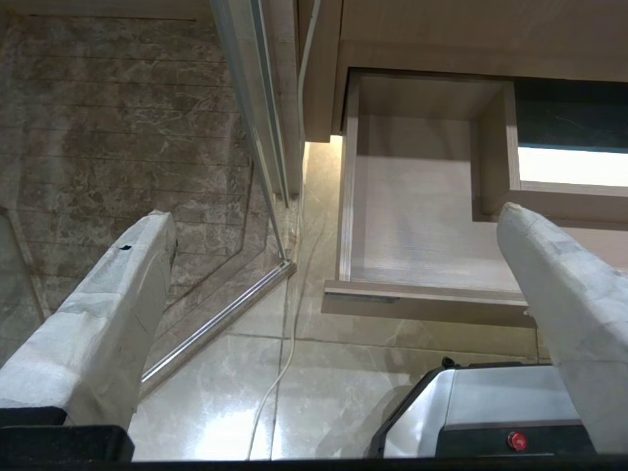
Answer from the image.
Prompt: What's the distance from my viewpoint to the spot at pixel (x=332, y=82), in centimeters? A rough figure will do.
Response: 70 cm

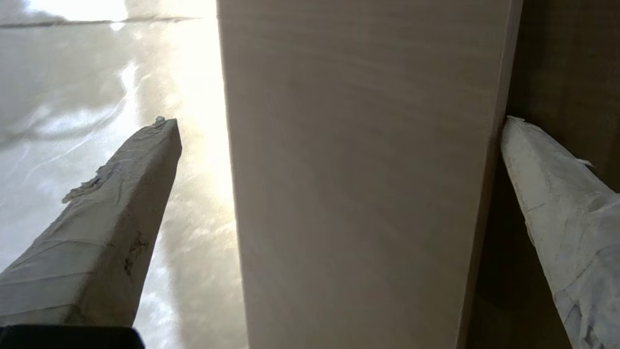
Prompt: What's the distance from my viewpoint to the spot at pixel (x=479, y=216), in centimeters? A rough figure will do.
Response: 13 cm

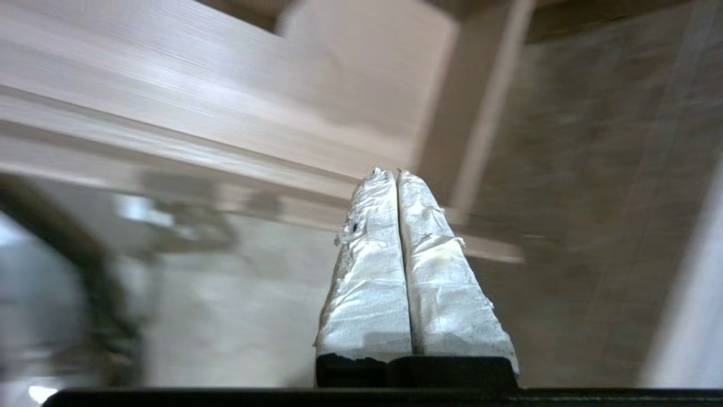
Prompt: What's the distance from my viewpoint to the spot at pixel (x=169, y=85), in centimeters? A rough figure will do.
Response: 41 cm

